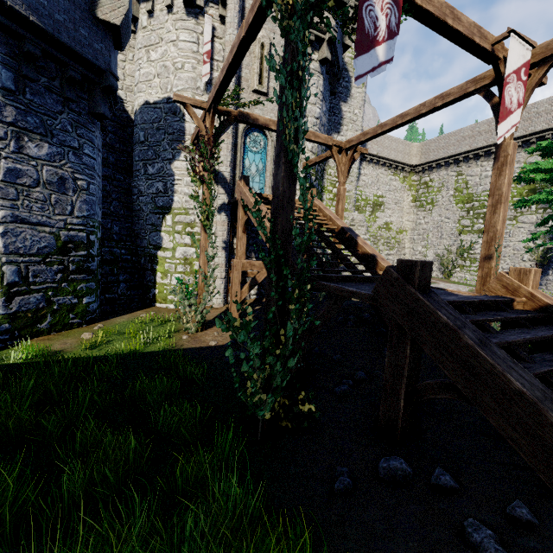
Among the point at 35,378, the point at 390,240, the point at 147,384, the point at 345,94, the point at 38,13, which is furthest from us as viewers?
the point at 390,240

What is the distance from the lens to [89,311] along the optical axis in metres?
9.81

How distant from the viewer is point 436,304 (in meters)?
3.46

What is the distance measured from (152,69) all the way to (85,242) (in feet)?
29.2

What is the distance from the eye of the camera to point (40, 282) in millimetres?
8188

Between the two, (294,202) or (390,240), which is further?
(390,240)

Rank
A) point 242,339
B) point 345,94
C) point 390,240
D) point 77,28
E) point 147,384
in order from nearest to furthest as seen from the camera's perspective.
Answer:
1. point 242,339
2. point 147,384
3. point 77,28
4. point 345,94
5. point 390,240

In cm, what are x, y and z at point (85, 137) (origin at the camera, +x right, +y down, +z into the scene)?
(-622, -451, 899)

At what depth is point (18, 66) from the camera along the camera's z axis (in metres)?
7.22

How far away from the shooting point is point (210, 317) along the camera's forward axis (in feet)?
38.6

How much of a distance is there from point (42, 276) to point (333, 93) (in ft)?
59.6

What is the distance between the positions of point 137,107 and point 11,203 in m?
8.25

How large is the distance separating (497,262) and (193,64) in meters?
13.8

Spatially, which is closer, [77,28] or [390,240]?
[77,28]

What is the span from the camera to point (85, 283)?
31.2 ft

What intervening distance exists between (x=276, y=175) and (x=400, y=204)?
1357 inches

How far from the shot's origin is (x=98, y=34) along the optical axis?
8578mm

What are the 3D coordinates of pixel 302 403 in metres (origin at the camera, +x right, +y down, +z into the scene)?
(0.42, 2.01, 4.37)

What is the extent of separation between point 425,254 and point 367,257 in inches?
1117

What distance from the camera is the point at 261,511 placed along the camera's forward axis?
108 inches

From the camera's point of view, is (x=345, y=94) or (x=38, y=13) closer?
(x=38, y=13)

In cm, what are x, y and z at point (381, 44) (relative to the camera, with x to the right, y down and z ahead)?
(157, -347, 413)

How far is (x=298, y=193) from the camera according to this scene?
15.1 m
